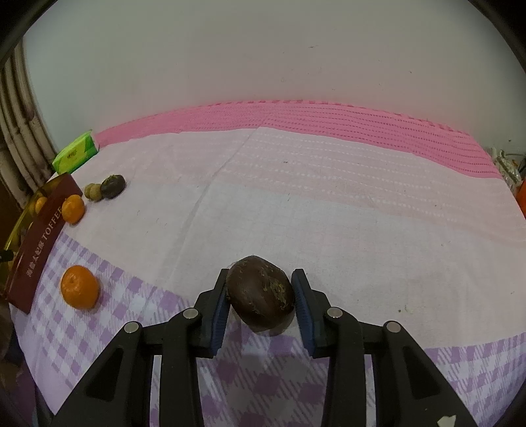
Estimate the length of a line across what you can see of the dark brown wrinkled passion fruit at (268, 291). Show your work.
Actual size ≈ 3.2 cm
Edges: (234, 311), (289, 280)
Apparent size = √((289 - 234)² + (311 - 280)²) = 63 px
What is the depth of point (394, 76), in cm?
24.5
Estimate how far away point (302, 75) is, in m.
0.31
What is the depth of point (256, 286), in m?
0.09
